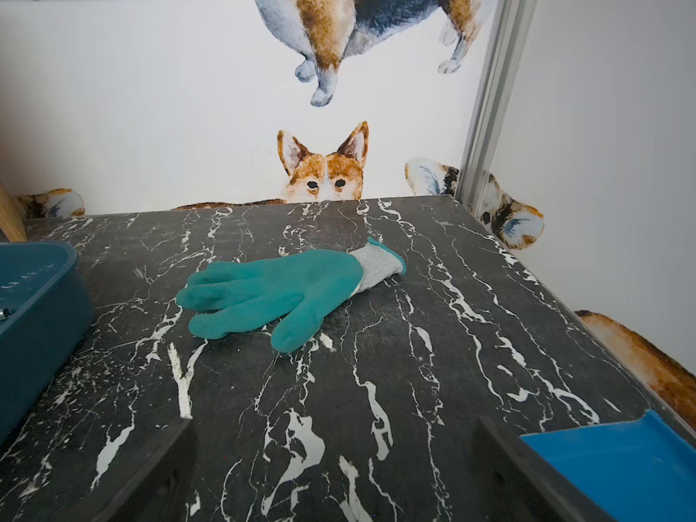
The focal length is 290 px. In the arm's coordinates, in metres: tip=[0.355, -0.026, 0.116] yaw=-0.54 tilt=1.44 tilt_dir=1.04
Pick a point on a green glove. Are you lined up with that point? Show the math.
Green glove: pixel (300, 285)
Going straight down, the gripper lands: below the picture
Gap right in the picture ~ -0.039 m
Gap up in the picture ~ 0.177 m
Picture right, in the arm's axes = (cos(yaw), sin(yaw)) = (cos(-0.54), sin(-0.54)) = (0.858, -0.514)
Picture up, in the arm's axes = (-sin(yaw), cos(yaw)) = (0.514, 0.858)
Move = gap right * picture right + gap up * picture up = -0.039 * (0.858, -0.514) + 0.177 * (0.514, 0.858) = (0.058, 0.172) m
Goal = tip + move = (0.355, -0.026) + (0.058, 0.172) = (0.413, 0.146) m
Length of the move = sqrt(0.058**2 + 0.172**2) = 0.182 m
Lined up (within 0.02 m)? 0.182 >= 0.02, so no
